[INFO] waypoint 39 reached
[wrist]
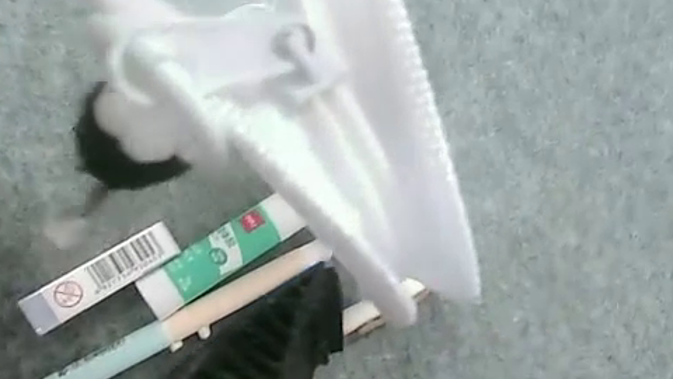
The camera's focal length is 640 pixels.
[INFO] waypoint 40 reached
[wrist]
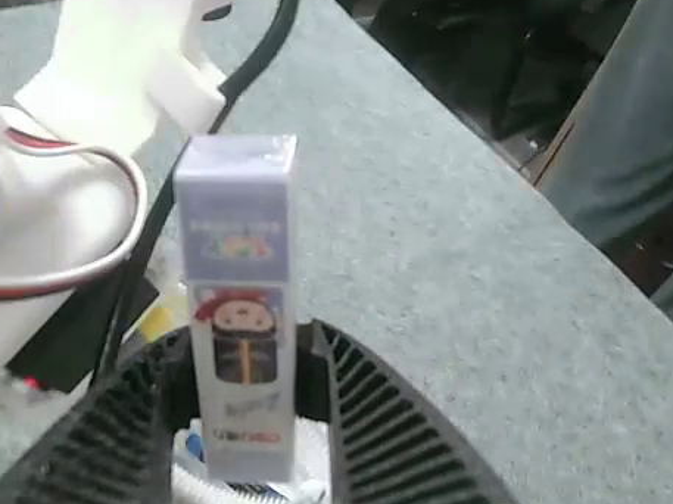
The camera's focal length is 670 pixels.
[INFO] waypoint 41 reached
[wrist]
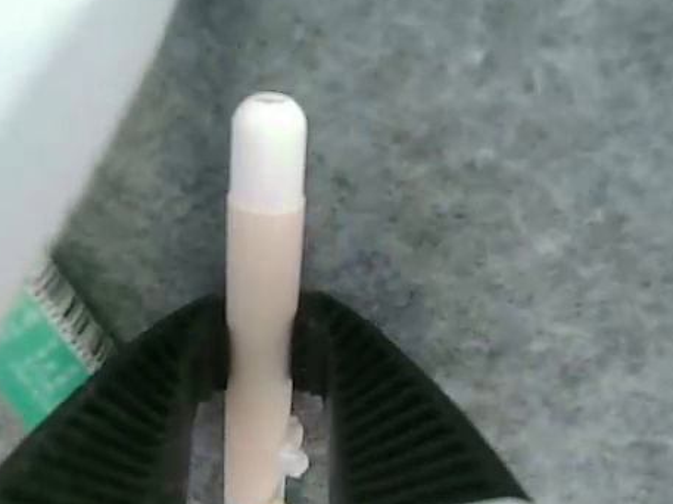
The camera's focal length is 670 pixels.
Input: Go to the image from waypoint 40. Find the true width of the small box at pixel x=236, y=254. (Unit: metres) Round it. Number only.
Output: 0.02
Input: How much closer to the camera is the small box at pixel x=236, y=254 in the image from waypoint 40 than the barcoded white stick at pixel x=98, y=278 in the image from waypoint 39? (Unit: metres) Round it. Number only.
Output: 0.13
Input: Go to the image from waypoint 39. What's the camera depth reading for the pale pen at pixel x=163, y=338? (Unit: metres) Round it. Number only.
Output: 0.26
